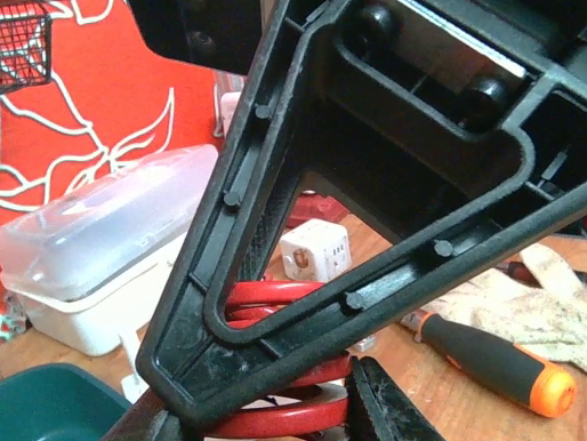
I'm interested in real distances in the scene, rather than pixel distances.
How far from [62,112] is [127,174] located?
133 mm

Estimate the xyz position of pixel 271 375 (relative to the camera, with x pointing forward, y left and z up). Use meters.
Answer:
(0.064, 0.003, -0.022)

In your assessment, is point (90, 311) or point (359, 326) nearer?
point (359, 326)

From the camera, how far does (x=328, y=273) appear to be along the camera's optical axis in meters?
0.498

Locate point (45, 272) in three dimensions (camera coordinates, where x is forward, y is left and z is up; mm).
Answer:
(412, 237, -50)

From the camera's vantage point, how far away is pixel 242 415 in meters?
0.073

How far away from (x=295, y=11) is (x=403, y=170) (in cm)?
5.5

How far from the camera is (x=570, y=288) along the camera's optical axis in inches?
16.09

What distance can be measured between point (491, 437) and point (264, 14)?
310 mm

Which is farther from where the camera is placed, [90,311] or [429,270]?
[90,311]

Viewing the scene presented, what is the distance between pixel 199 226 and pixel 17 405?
0.365 m

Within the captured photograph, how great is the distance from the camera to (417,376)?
36.5cm

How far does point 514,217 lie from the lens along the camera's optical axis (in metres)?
0.064

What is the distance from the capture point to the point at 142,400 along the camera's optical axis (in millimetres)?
70

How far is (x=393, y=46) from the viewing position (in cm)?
7.3

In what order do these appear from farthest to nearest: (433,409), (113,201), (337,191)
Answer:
(113,201), (433,409), (337,191)

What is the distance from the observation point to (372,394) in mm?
73

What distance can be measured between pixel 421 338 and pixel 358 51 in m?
0.361

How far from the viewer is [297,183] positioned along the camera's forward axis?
0.382 feet

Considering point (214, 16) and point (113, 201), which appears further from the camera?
point (113, 201)

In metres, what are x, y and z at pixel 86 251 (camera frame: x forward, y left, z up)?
(0.419, 0.200, -0.030)

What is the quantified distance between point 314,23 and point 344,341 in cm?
4.8

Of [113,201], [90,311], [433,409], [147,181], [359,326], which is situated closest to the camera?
[359,326]
